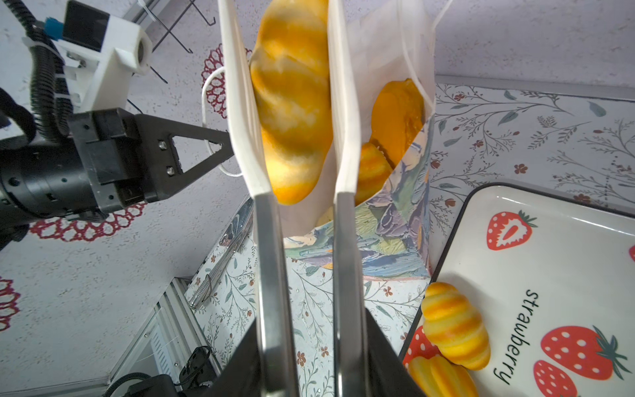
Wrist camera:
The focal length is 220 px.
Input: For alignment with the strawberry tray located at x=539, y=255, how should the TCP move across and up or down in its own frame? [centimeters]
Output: Right: 29.6 centimetres, down: 11.1 centimetres.
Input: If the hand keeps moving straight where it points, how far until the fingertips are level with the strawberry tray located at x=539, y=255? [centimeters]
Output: 16.0 centimetres.
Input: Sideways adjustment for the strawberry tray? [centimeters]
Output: Right: 29.6 centimetres.
